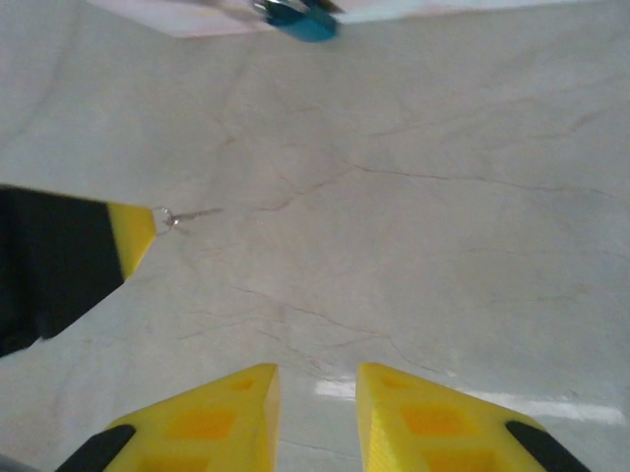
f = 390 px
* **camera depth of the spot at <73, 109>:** 313 millimetres
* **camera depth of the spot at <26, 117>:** 354 millimetres
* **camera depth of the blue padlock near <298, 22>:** 157 millimetres
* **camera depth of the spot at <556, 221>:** 150 millimetres
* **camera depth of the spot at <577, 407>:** 153 millimetres
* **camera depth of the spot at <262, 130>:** 218 millimetres
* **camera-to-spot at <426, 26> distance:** 167 millimetres
